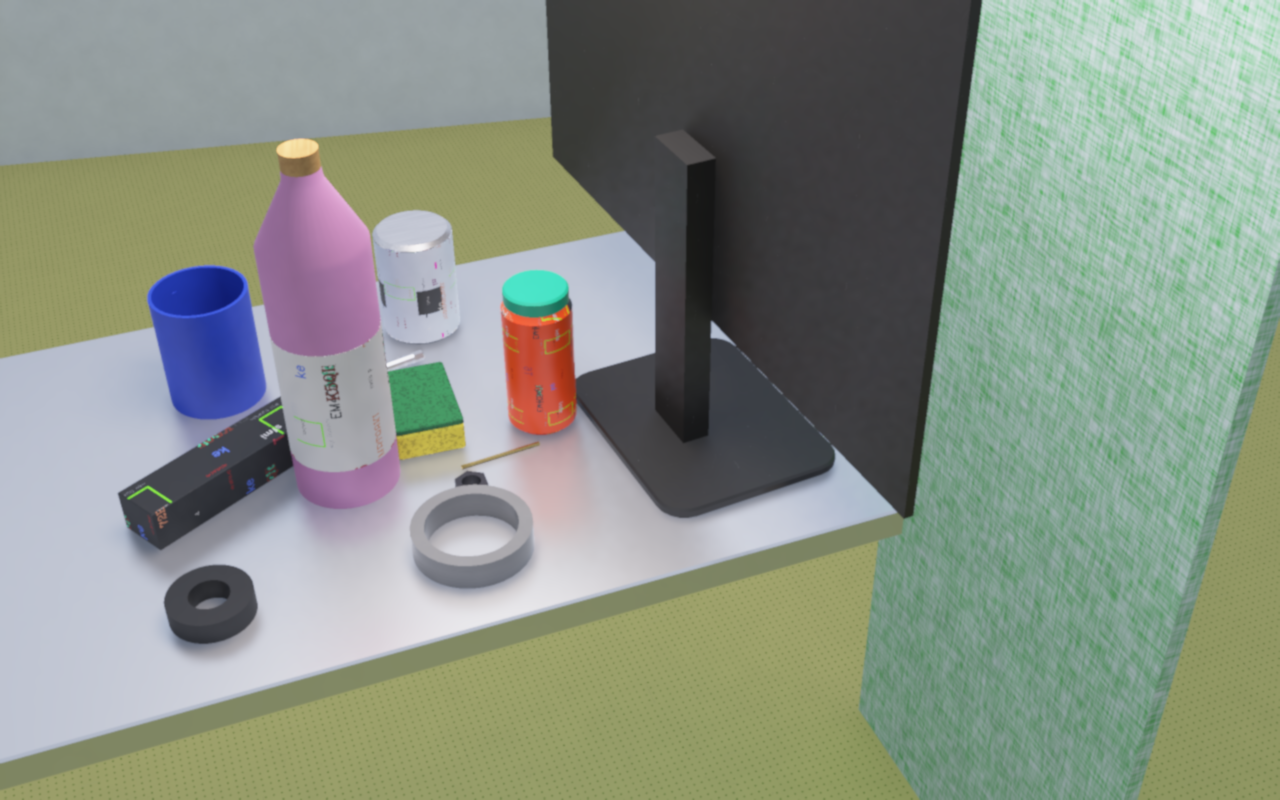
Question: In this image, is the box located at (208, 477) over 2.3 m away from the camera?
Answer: nope

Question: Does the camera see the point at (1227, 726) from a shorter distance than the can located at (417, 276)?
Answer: nope

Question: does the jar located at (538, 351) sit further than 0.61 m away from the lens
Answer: yep

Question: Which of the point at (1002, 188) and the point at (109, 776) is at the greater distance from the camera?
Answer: the point at (109, 776)

